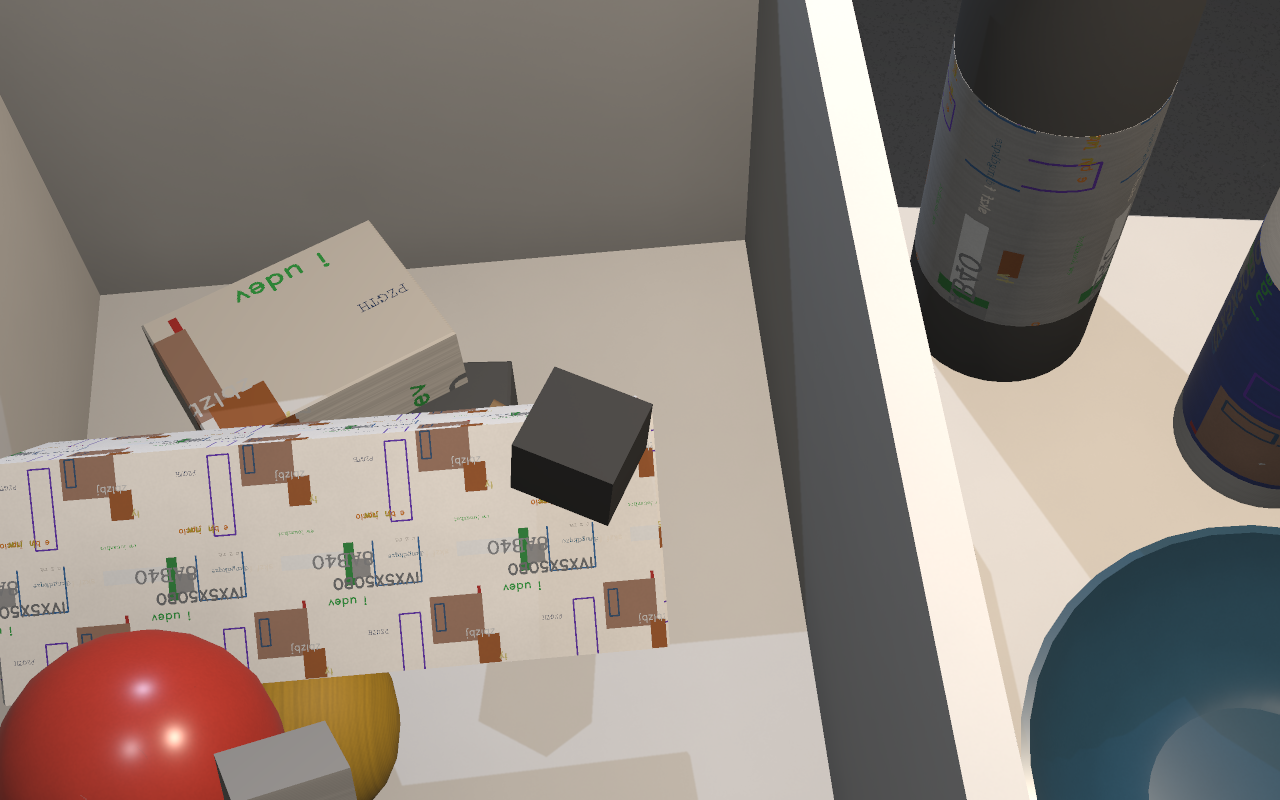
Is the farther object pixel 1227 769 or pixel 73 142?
pixel 73 142

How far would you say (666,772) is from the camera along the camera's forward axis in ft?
1.95

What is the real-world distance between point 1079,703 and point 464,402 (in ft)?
0.80

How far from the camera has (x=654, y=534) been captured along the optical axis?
1.624ft

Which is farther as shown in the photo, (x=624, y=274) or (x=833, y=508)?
(x=624, y=274)

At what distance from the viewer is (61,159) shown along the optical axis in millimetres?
634

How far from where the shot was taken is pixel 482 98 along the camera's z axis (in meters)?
0.63

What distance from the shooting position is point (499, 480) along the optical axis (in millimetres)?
491

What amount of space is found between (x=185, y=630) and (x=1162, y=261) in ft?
1.43

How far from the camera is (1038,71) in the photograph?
1.749 ft

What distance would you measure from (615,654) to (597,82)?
8.34 inches

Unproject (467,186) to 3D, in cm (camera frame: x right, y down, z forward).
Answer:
(-6.9, -8.5, 66.9)

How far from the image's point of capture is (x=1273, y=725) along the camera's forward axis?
59.7 centimetres

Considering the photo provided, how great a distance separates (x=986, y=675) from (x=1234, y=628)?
264mm

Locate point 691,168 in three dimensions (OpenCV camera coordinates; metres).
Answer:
(0.021, -0.093, 0.673)

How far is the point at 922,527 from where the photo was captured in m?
0.40

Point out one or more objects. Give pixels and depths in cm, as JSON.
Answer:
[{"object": "box", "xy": [310, 341], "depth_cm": 59.9}]

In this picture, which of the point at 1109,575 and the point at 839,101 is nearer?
the point at 839,101
